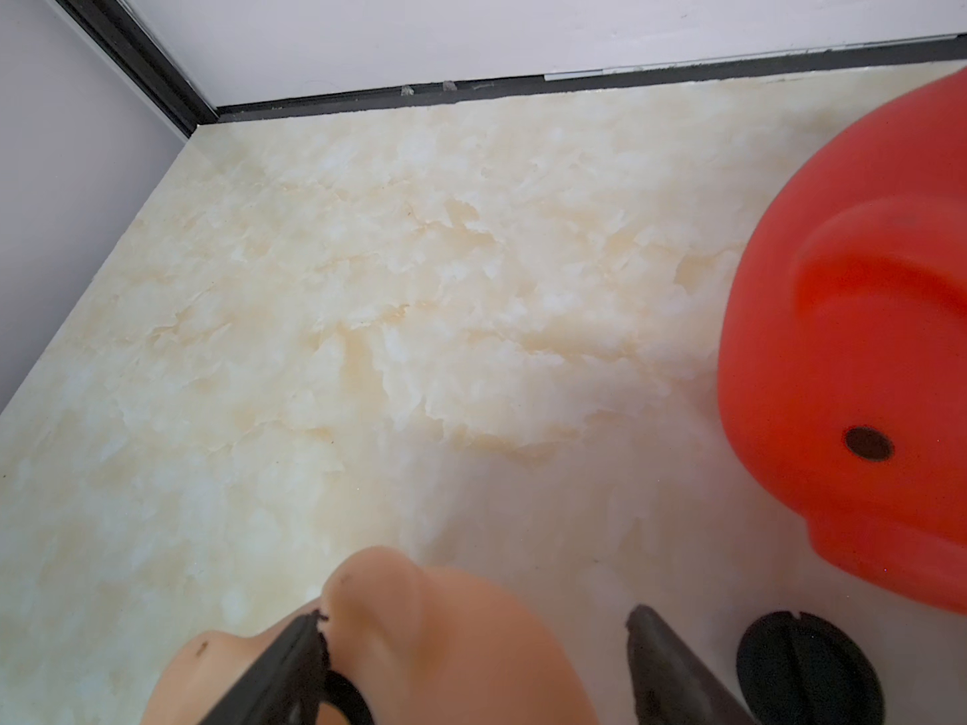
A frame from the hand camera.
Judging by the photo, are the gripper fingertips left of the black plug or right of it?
left
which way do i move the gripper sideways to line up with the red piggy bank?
right
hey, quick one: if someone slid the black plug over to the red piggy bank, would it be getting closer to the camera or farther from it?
closer
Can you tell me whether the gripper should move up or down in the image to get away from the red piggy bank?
down
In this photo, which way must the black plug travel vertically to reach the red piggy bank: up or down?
up
